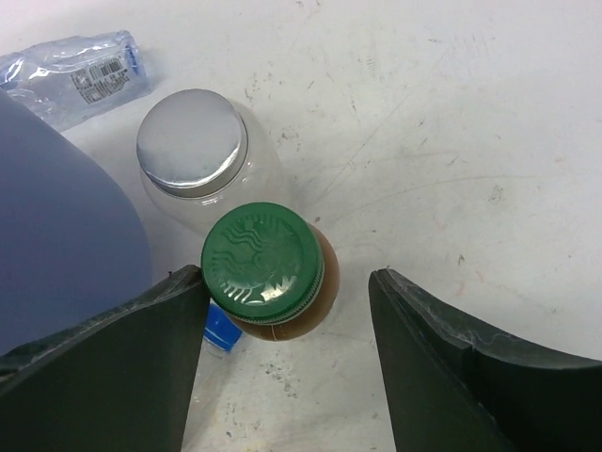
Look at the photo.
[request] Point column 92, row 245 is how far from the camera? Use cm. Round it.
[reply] I'd say 20 cm.
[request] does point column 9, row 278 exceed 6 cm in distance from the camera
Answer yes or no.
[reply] Yes
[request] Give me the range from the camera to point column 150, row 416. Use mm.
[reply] That's 91 mm.
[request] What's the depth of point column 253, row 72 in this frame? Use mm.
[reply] It's 345 mm away.
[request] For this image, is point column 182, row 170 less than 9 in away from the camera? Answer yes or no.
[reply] Yes
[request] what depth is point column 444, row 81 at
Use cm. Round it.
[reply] Estimated at 32 cm.
